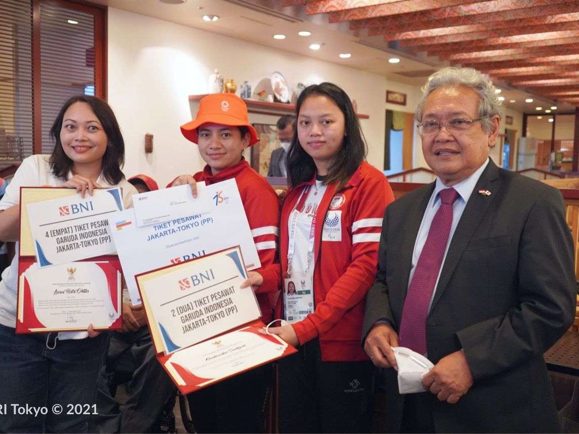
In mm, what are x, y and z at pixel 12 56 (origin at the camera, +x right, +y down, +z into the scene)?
(-2678, -1559, 5003)

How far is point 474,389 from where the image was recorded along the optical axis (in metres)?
1.35

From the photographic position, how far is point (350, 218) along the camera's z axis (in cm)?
170

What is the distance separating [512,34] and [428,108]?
545 cm

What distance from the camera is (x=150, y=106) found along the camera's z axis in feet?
20.0

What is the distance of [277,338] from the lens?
1570 millimetres

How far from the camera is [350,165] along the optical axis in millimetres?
1762

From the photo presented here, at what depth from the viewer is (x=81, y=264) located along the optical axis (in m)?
1.68

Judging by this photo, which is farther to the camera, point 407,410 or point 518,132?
point 518,132

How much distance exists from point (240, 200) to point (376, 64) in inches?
300

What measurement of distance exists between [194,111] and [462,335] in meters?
5.78

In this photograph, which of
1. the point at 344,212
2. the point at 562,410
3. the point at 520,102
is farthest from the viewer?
the point at 520,102

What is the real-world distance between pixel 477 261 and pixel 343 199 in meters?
0.51

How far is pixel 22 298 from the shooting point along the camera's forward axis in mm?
1598

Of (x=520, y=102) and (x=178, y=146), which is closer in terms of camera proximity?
(x=178, y=146)

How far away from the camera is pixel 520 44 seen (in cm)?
658

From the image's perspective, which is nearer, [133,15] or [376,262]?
[376,262]

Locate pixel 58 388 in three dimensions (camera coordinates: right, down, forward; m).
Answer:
(-0.75, 0.55, 1.67)

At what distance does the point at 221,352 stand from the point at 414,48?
6.65 m

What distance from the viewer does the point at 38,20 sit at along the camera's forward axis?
200 inches

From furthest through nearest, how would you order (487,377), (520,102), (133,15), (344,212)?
(520,102), (133,15), (344,212), (487,377)

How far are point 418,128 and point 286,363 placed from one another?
0.87 metres

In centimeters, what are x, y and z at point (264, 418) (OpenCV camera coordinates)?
(-10, 82, 211)
